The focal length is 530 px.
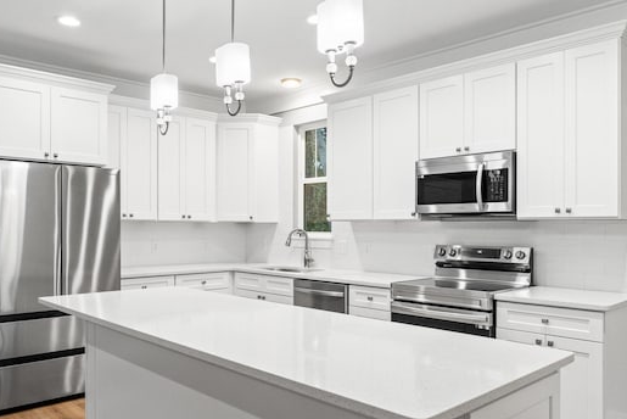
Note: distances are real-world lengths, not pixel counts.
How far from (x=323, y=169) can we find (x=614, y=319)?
10.1ft

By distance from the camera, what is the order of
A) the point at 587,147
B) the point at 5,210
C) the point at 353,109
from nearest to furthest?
the point at 587,147, the point at 5,210, the point at 353,109

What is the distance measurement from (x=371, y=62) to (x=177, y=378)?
3.18 meters

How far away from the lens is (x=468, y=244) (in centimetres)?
399

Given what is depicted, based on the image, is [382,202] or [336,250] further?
[336,250]

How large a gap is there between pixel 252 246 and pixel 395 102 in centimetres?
250

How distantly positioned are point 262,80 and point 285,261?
5.93 ft

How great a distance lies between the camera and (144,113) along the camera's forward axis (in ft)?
16.1

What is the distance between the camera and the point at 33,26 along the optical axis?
12.2 feet

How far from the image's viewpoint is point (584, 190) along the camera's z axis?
10.3ft

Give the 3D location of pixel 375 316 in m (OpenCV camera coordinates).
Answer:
(0.46, 0.79, 3.91)

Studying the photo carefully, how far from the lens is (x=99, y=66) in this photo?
466cm

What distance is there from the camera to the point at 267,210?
5.50 meters

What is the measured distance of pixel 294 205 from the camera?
18.2 ft

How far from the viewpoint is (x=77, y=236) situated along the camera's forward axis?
403cm

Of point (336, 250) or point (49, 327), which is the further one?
point (336, 250)

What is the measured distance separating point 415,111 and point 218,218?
237 cm

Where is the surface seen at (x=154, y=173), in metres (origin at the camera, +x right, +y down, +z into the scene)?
(-1.47, -0.33, 4.94)

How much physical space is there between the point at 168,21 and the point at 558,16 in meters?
2.59

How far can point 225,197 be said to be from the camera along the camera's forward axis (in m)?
5.39

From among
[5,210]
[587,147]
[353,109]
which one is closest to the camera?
[587,147]

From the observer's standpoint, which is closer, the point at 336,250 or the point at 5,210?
the point at 5,210

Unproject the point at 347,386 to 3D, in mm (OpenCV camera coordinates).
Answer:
(88, 455, 1358)
